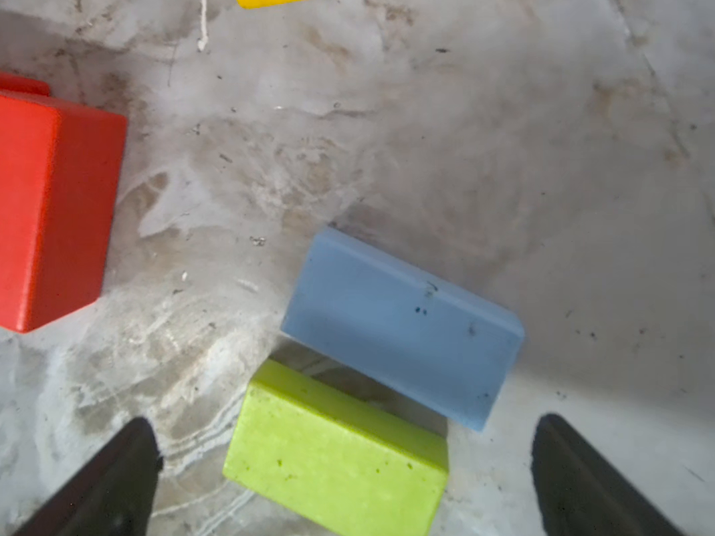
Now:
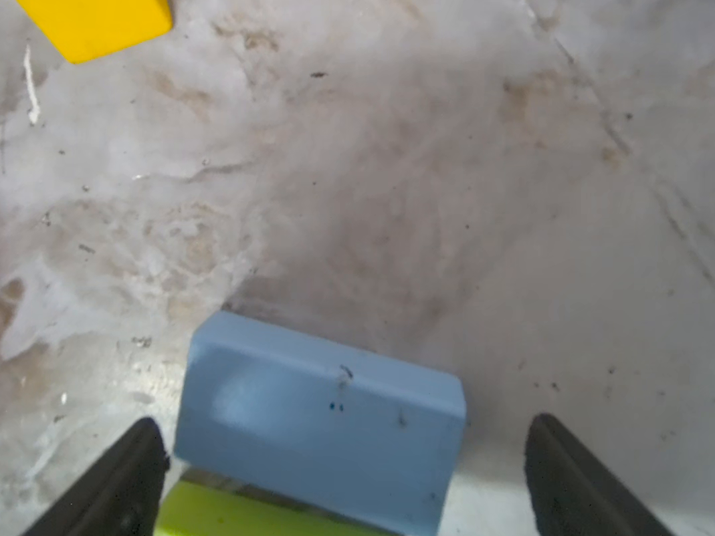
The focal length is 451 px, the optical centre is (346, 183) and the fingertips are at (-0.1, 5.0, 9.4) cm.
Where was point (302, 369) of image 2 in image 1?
[398, 278]
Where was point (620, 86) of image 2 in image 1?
[690, 101]
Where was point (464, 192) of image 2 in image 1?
[545, 166]
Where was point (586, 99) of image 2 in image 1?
[660, 107]
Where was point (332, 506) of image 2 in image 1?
[401, 387]
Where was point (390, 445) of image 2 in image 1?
[458, 348]
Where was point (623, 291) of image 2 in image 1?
[663, 268]
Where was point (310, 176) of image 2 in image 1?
[420, 130]
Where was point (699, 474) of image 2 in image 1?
[702, 426]
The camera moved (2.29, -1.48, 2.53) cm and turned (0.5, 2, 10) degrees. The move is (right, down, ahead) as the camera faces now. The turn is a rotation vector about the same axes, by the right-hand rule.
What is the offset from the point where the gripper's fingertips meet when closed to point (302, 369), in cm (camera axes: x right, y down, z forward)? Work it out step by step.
Same point in image 1: (398, 278)
Lens distortion: small
Without the rotation = (398, 278) rotated by (-0.5, -2, -10) degrees = (398, 273)
Parallax in x = 398 − 302 = 96 px
Pixels from centre = 398 − 346 = 52 px
Depth = (focal length × move right − pixels from centre × move ahead) ÷ parallax = (451 × 2.29 − 52 × 2.53) ÷ 96 = (1032.79 − 131.56) ÷ 96 = 901.23 ÷ 96 = 9.4 cm
Right of the camera ≈ -0.9 cm
Down from the camera ≈ 3.6 cm
From the fingertips = (right, down, depth) − fingertips = (-0.9, 3.6, 9.4) − (-0.1, 5.0, 9.4) = (-0.8, -1.4, 0.0) cm
If I closed now, would that point be between the fingertips? maybe
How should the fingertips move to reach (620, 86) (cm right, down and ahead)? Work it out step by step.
Same point in image 1: (690, 101)
Lens distortion: small
Without the rotation = (690, 101) rotated by (-0.5, -2, -10) degrees = (647, 51)
Parallax in y = 51 − 86 = -35 px
Pixels from centre = 51 − 183 = -132 px
Depth = (focal length × move down − pixels from centre × move ahead) ÷ parallax = (451 × (-1.48) − (-132) × 2.53) ÷ (-35) = (-667.48 − (-333.96)) ÷ (-35) = -333.52 ÷ (-35) = 9.5 cm
Right of the camera = (x − centre x) × depth ÷ focal length = (620 − 346) × 9.5 ÷ 451 = 5.8 cm
Down from the camera = (y − centre y) × depth ÷ focal length = (86 − 183) × 9.5 ÷ 451 = -2.0 cm
From the fingertips = (right, down, depth) − fingertips = (5.8, -2.0, 9.5) − (-0.1, 5.0, 9.4) = (5.9, -7.0, 0.1) cm
If I closed now, would that point be between the fingertips? no
